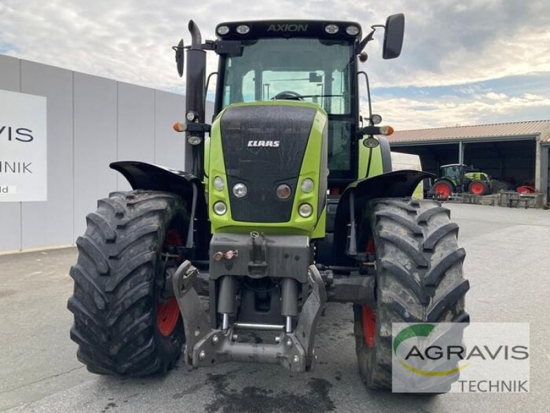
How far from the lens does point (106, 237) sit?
2770 mm

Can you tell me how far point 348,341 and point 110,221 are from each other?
7.92 feet

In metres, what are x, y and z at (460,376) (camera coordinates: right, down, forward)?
(1.44, 1.32, 3.36)

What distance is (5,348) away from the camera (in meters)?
3.83

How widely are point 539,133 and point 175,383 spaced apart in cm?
2685

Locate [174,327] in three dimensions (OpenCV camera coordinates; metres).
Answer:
(-0.77, 0.93, 3.33)

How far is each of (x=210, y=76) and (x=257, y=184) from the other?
1745 mm

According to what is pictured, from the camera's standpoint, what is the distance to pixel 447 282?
2559 millimetres

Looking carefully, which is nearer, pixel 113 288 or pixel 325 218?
pixel 113 288

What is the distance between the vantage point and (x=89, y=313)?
8.89 feet

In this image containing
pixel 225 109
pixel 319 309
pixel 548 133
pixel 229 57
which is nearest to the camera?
pixel 319 309

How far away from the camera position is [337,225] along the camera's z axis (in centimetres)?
343

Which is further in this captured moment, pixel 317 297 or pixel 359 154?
pixel 359 154

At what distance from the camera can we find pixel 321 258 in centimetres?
359

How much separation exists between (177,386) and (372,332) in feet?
4.74

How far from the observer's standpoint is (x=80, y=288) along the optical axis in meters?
2.75

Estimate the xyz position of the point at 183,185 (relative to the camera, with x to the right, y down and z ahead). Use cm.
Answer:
(-73, -17, 344)

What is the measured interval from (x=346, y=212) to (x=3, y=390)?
2.78m

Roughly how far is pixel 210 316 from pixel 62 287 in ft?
13.5

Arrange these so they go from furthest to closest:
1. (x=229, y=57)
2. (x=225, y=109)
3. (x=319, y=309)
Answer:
(x=229, y=57), (x=225, y=109), (x=319, y=309)

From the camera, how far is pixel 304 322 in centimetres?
246

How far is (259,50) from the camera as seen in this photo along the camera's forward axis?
3.81 meters

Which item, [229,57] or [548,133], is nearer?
[229,57]
